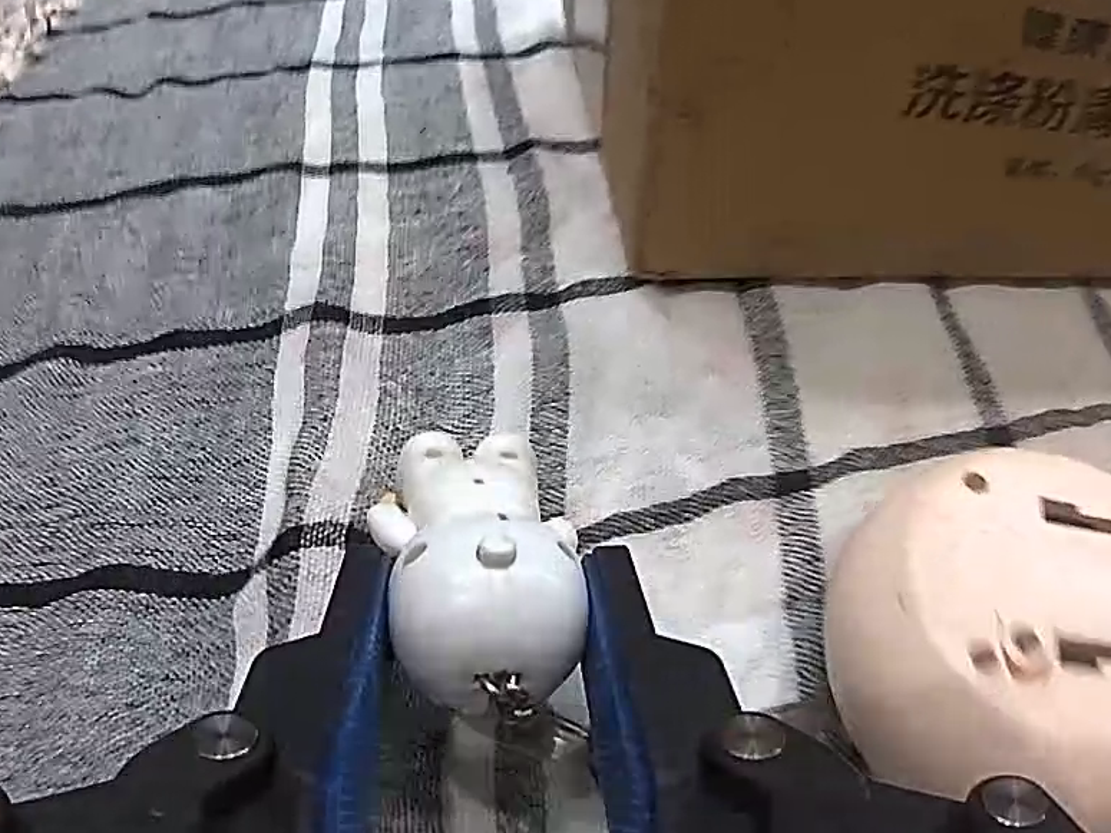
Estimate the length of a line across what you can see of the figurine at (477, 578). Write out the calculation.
True size ≈ 2.5 cm
Edge pixels: (387, 597), (579, 557)
Size in pixels = √((579 - 387)² + (597 - 557)²) = 196 px
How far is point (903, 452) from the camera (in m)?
0.162
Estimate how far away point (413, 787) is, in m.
0.122
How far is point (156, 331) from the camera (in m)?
0.189
